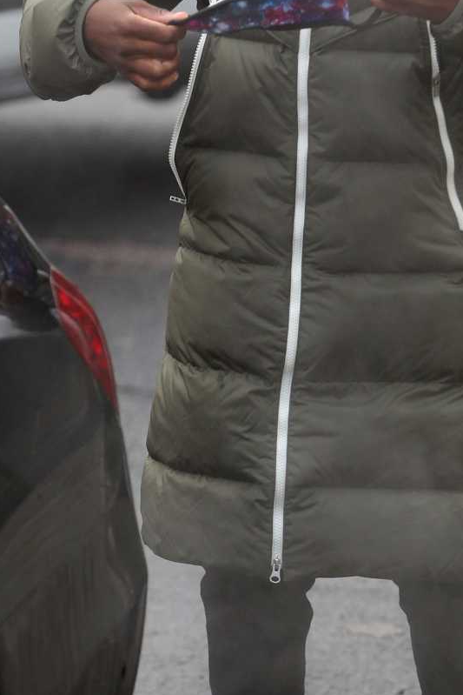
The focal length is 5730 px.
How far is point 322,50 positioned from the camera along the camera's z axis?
6.95 meters

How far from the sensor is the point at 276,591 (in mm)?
7342

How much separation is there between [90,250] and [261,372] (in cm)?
800

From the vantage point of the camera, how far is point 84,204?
16.1 m

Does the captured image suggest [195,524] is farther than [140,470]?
No

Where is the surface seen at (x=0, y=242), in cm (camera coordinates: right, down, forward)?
(-27, -12, 679)

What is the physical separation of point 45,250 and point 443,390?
25.4ft

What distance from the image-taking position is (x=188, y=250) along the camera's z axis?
7.25 meters

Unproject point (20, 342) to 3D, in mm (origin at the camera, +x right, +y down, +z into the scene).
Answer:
(-236, -6, 6420)

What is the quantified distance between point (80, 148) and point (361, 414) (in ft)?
34.0

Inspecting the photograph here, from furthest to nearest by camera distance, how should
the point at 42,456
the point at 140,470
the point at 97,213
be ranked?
the point at 97,213, the point at 140,470, the point at 42,456

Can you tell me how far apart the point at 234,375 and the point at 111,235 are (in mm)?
8308

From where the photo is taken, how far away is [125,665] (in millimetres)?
6889

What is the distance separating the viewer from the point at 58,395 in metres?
6.55

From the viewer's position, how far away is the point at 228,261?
712 centimetres

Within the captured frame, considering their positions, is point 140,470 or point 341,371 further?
point 140,470

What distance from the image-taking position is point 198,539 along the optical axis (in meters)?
7.15

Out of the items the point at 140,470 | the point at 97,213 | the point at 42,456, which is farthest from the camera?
the point at 97,213

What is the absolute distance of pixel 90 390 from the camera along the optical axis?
676cm

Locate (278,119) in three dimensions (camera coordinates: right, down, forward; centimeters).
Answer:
(6, -28, 700)

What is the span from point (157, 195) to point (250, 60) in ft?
30.8

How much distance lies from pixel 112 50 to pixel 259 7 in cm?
26
